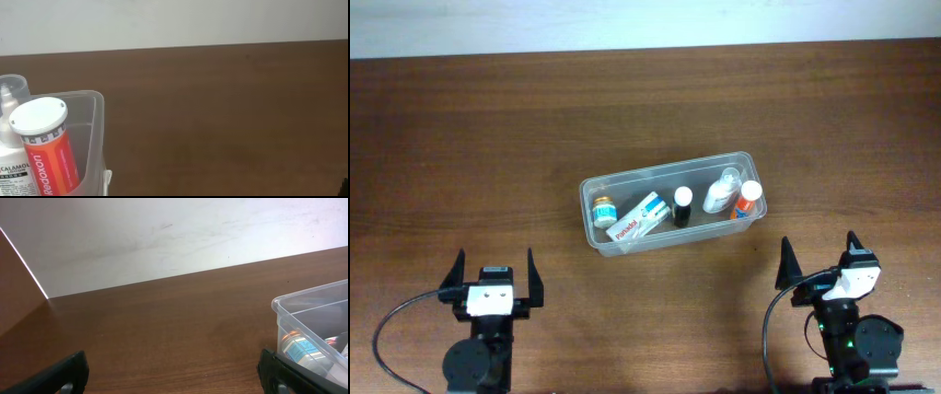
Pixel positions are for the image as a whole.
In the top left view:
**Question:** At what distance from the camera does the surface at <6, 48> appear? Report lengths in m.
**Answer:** About 0.622 m from the camera.

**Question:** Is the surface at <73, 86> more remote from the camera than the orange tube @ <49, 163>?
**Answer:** yes

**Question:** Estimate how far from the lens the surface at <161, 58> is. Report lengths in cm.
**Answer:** Somewhere near 58.7 cm.

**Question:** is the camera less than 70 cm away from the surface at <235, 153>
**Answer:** yes

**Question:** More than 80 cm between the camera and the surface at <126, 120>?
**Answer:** no

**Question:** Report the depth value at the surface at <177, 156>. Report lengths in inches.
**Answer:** I'd say 14.5 in.

